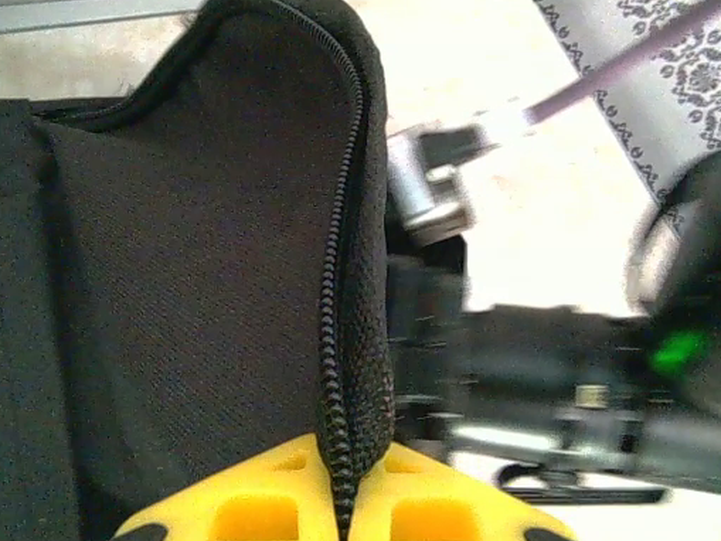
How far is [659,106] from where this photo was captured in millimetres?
650

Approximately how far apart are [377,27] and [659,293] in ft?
1.474

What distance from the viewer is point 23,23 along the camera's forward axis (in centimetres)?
39.5

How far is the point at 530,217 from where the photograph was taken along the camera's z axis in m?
0.527

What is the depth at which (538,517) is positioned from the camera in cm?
6.8

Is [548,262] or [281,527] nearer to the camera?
[281,527]

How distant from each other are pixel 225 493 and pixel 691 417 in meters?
0.153

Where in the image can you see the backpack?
(180, 274)

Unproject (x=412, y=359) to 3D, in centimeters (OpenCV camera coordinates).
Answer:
(1.6, 2.7, 17.1)

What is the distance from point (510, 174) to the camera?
53.7cm

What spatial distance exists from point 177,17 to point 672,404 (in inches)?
17.24

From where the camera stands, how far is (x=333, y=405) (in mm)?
81

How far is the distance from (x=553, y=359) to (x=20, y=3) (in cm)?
45.3

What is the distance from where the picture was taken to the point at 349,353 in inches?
3.45

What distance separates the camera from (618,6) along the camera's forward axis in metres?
0.648

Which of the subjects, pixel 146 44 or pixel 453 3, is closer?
pixel 146 44

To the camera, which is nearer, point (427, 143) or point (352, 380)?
point (352, 380)

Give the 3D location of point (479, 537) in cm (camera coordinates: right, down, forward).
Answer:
(1.4, 3.1, 6.6)
